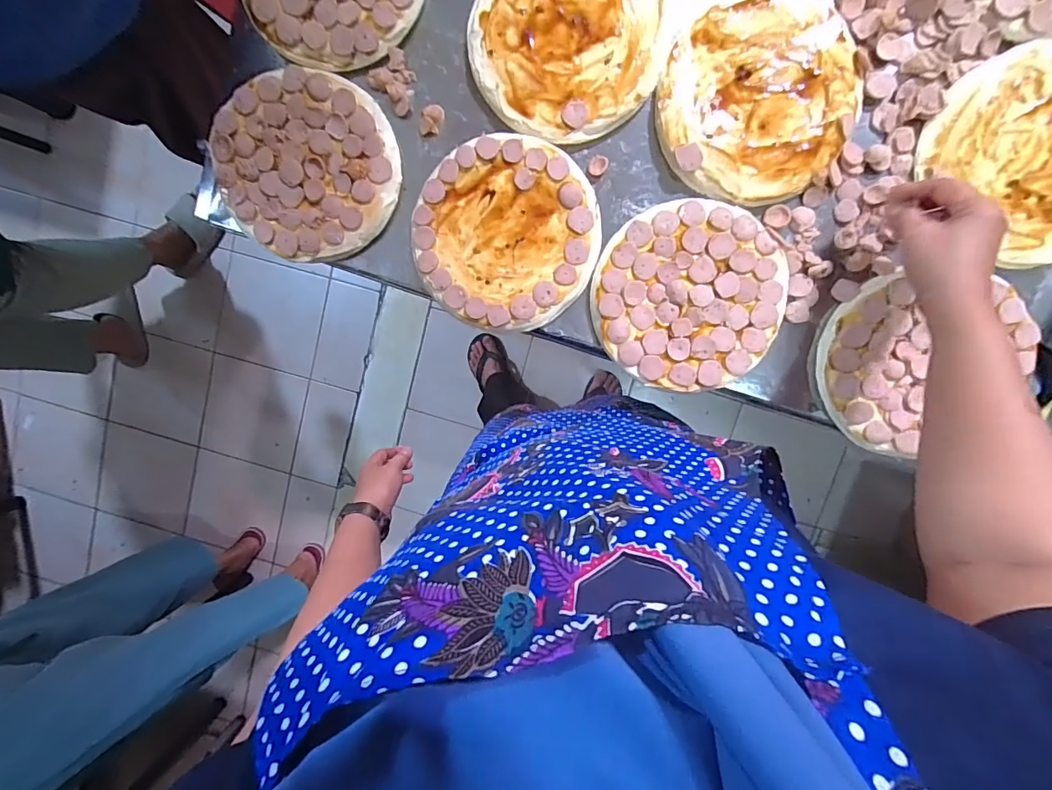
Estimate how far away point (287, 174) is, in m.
0.511
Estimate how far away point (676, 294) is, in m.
0.491
